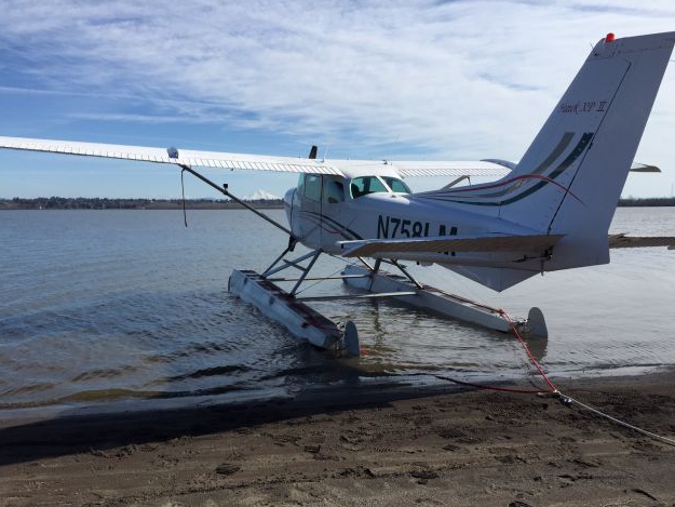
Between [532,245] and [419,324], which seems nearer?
[532,245]

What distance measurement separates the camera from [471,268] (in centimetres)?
715

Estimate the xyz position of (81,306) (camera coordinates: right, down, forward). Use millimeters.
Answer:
(-5207, 1078, 11172)

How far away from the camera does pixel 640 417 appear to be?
186 inches

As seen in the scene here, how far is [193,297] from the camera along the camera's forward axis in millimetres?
12224

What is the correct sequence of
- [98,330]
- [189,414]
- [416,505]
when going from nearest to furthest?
[416,505] < [189,414] < [98,330]

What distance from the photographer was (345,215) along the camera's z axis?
8978 millimetres

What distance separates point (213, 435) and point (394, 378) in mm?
2432

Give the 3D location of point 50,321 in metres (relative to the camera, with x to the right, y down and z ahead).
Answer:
(-5.05, 1.20, 9.65)

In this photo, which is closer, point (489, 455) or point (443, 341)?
point (489, 455)

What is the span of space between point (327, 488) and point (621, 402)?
126 inches

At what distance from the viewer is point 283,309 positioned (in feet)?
29.6

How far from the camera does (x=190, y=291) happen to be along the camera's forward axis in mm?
13140

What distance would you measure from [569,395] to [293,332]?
4.12m

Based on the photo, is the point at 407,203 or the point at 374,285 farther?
the point at 374,285

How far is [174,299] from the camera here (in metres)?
12.0

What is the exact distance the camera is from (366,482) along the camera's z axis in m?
3.53

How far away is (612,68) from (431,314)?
5.49 m

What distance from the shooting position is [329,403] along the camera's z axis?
5.36 metres

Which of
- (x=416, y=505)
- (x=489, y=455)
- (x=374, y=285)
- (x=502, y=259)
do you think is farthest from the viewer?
(x=374, y=285)

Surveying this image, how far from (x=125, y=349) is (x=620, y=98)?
22.6 ft

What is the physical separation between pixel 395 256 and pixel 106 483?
13.7ft

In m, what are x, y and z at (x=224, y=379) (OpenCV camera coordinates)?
(-1.31, 1.47, 6.36)
